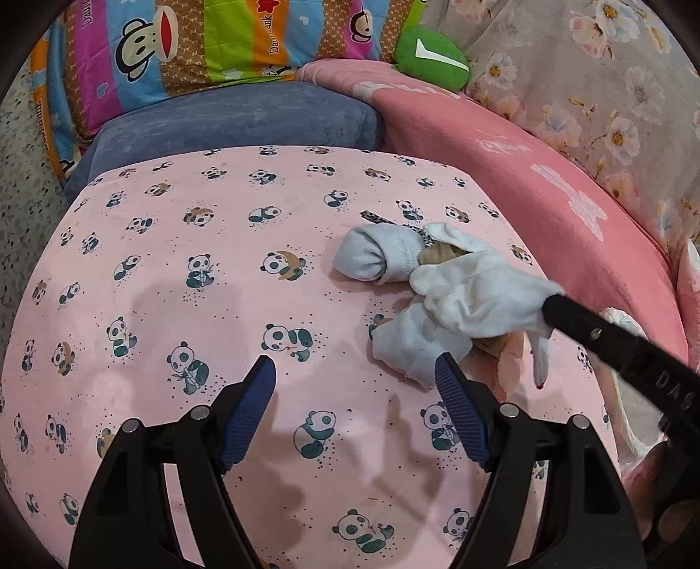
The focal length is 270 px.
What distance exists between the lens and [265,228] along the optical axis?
0.764 feet

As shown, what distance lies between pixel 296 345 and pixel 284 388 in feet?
0.102

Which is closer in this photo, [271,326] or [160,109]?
[271,326]

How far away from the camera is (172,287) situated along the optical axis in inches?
7.00

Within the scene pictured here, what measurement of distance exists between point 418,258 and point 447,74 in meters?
1.124

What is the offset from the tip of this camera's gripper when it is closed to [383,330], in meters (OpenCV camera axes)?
(0.018, -0.007, 0.039)

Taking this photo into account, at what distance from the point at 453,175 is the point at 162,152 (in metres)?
0.497

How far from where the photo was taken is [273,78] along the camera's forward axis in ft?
2.179

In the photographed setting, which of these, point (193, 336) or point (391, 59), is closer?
point (193, 336)

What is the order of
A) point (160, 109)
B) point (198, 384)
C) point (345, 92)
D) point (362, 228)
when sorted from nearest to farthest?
point (198, 384)
point (362, 228)
point (160, 109)
point (345, 92)

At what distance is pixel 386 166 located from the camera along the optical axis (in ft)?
1.151

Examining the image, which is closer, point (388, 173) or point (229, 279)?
point (229, 279)

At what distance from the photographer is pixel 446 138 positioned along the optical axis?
18.85 inches

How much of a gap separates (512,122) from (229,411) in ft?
4.202

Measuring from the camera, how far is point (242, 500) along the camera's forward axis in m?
0.108

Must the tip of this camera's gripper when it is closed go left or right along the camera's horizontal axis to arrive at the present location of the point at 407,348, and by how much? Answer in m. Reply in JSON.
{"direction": "right", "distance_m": 0.031}

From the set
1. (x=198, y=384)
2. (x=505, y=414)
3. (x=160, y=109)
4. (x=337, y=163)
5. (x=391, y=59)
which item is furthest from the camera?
(x=391, y=59)

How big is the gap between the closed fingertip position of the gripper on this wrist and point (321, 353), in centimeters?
5.1

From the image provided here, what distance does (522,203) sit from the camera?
406 mm

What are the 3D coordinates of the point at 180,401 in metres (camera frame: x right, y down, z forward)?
(-0.111, 0.072, 0.133)

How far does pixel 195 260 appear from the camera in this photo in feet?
0.647

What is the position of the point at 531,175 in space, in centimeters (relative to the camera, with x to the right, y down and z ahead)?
(33.0, -21.0, 39.8)

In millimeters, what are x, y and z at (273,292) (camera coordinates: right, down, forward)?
(-62, 4, 195)

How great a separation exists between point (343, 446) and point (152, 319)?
0.162m

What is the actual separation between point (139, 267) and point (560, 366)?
15.99 inches

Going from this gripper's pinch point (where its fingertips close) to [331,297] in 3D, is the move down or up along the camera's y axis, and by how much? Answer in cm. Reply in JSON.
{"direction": "up", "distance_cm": 2.7}

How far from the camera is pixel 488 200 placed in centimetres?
36.9
